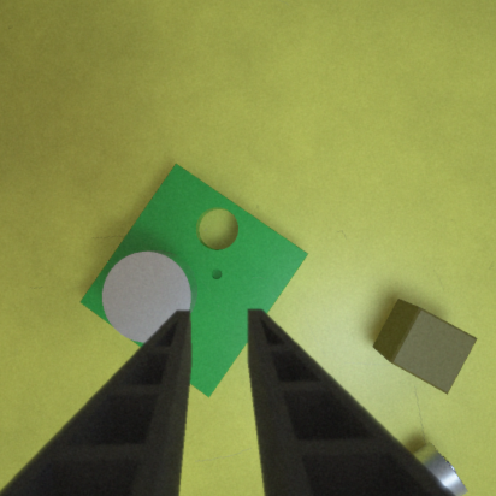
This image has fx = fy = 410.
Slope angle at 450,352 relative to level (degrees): 0
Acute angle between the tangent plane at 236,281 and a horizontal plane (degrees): 0
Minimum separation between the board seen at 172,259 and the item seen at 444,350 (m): 0.06
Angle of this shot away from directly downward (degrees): 1
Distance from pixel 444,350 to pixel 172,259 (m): 0.14
